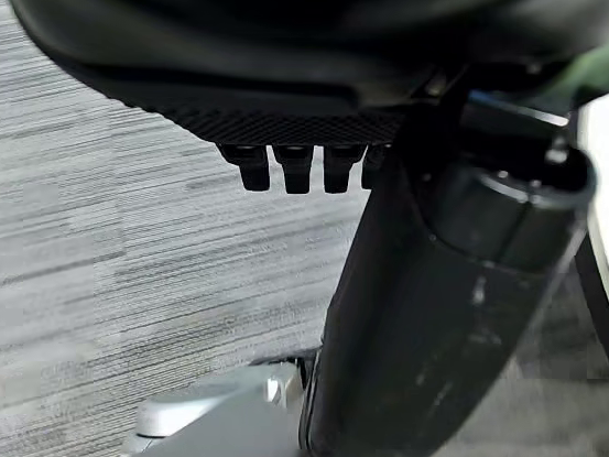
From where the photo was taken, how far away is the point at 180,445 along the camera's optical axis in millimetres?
175

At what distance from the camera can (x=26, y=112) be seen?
0.690 metres

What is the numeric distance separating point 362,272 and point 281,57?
0.122ft

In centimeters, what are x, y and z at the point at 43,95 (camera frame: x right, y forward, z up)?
(-52.4, 70.4, 26.8)

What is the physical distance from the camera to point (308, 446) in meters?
0.089

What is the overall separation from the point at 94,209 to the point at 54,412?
0.330 m

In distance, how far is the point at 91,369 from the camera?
21.43 inches

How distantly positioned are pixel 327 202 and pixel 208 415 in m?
0.458

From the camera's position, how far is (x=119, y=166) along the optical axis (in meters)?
0.654

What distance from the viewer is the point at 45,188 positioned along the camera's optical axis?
638 mm

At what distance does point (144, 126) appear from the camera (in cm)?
68.5

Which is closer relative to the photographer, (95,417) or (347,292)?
(347,292)

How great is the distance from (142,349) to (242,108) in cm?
59.1

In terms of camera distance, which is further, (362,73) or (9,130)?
(9,130)

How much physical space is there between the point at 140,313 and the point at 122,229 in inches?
6.08

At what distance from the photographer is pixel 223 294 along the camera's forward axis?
581 millimetres

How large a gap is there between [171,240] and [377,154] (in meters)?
0.565

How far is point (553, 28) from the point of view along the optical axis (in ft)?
0.138

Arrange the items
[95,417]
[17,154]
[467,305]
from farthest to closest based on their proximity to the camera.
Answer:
[17,154], [95,417], [467,305]

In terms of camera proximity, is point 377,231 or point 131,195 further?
point 131,195

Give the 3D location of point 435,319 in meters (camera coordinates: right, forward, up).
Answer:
(0.021, 0.051, -0.014)

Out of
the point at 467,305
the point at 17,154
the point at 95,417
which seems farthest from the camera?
the point at 17,154

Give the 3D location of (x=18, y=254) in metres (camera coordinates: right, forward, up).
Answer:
(-0.489, 0.599, -0.045)
